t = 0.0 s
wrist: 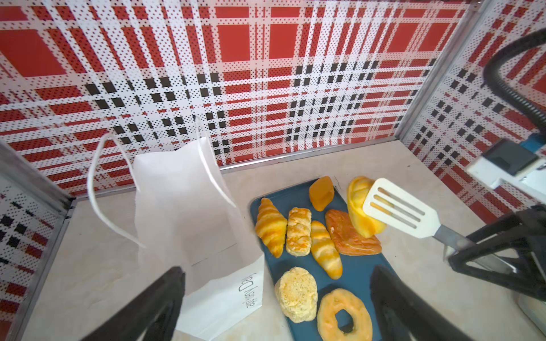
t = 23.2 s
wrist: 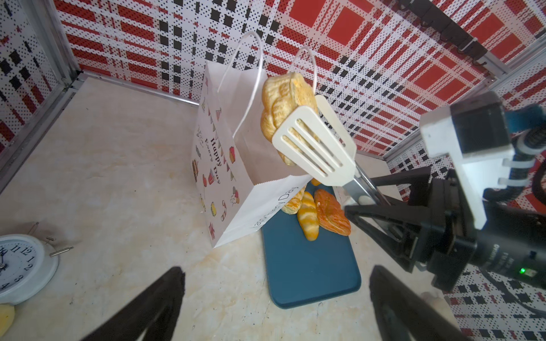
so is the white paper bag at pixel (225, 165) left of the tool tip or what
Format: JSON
{"result": true}
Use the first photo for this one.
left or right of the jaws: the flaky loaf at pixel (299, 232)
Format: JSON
{"result": "right"}
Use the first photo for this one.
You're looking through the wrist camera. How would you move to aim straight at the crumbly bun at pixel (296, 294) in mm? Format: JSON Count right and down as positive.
{"right_mm": 40, "down_mm": 285}
